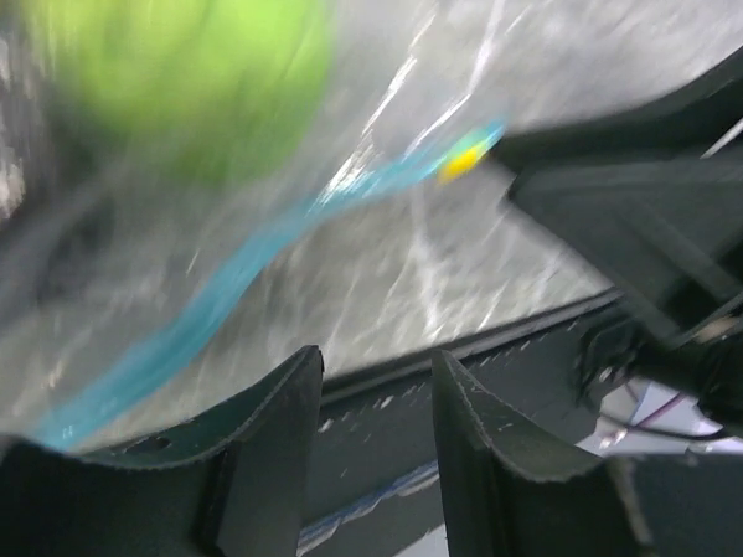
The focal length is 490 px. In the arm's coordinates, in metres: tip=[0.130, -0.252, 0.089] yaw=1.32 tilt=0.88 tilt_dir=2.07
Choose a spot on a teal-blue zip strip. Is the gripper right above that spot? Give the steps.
Teal-blue zip strip: pixel (155, 359)
Spot straight below the gripper: (261, 297)
Gap right in the picture ≈ -0.043 m
Gap up in the picture ≈ -0.016 m
Picture right, in the arm's axes = (cos(yaw), sin(yaw)) = (cos(1.32), sin(1.32)) = (0.248, 0.969)
Picture up, in the arm's axes = (-sin(yaw), cos(yaw)) = (-0.969, 0.248)
Move = gap right * picture right + gap up * picture up = -0.043 * (0.248, 0.969) + (-0.016) * (-0.969, 0.248) = (0.005, -0.046) m
New position = tip + move = (0.130, -0.252) + (0.005, -0.046) = (0.135, -0.298) m
Distance to move = sqrt(0.005^2 + (-0.046)^2) = 0.046 m
Lined up (within 0.02 m)? 0.046 >= 0.02, so no
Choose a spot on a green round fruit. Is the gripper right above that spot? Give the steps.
Green round fruit: pixel (213, 83)
Spot straight below the gripper: (261, 297)
Gap right in the picture ≈ -0.012 m
Gap up in the picture ≈ 0.082 m
Picture right, in the arm's axes = (cos(yaw), sin(yaw)) = (cos(1.32), sin(1.32)) = (0.248, 0.969)
Picture up, in the arm's axes = (-sin(yaw), cos(yaw)) = (-0.969, 0.248)
Move = gap right * picture right + gap up * picture up = -0.012 * (0.248, 0.969) + 0.082 * (-0.969, 0.248) = (-0.082, 0.009) m
New position = tip + move = (0.130, -0.252) + (-0.082, 0.009) = (0.048, -0.243) m
Distance to move = sqrt((-0.082)^2 + 0.009^2) = 0.082 m
Lined up (within 0.02 m)? 0.082 >= 0.02, so no
